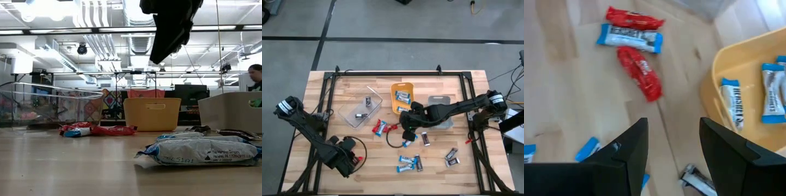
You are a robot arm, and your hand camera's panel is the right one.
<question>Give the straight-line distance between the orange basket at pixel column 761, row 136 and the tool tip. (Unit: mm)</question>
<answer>approximately 208 mm</answer>
